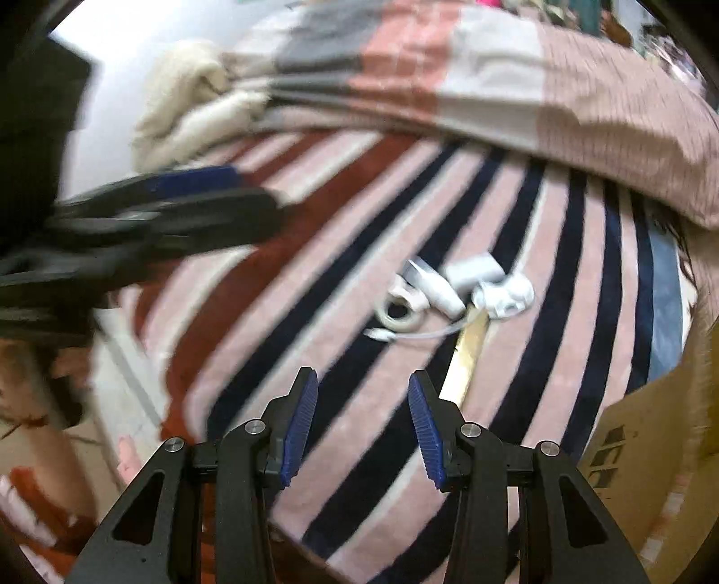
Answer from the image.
Please report the distance between the lens and point (276, 172). Answer in cm.
38.4 centimeters.
Please report the distance between the lens and point (190, 462). Answer in cm.
6.2 centimeters.
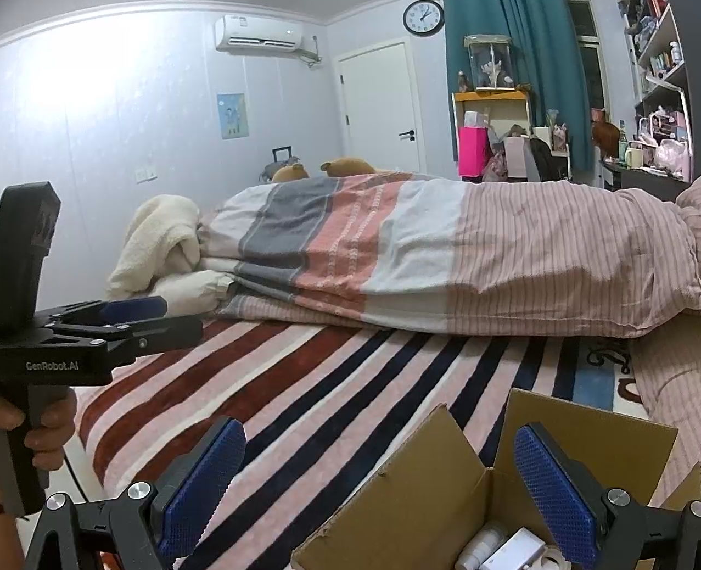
Please report the distance between the lens and point (630, 268). Answer in cm.
36.0 centimeters.
Please report the distance between the lens and point (264, 143). Answer in cm.
275.8 centimeters.
